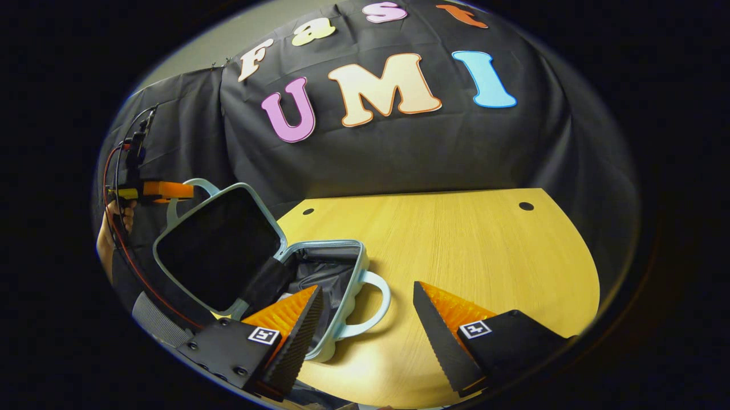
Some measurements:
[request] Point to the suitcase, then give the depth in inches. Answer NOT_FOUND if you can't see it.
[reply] (x=336, y=267), 16.3 inches
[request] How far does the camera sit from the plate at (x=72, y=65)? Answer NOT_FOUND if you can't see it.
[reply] NOT_FOUND
